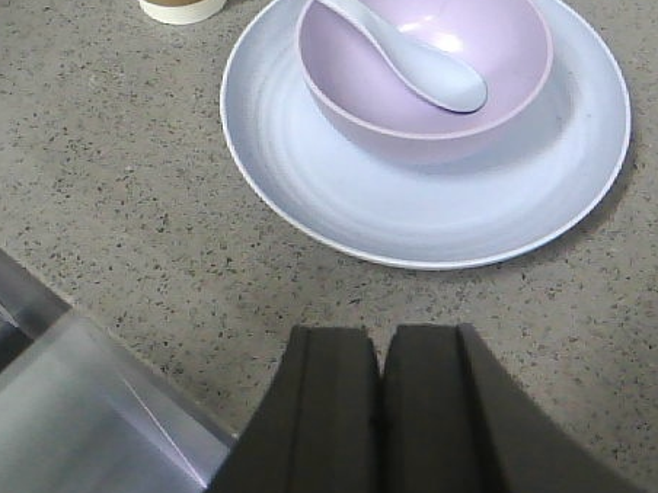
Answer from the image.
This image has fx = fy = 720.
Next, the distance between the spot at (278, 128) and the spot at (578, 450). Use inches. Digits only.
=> 13.6
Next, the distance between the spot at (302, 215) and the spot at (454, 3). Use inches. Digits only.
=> 6.3
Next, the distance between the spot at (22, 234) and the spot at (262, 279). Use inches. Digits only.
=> 5.0
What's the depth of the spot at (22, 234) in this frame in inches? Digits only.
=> 15.3
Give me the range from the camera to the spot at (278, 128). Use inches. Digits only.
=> 16.1
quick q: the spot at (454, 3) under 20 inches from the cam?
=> Yes.
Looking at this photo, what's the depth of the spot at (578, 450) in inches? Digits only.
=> 3.1
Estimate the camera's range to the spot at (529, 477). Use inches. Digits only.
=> 2.9
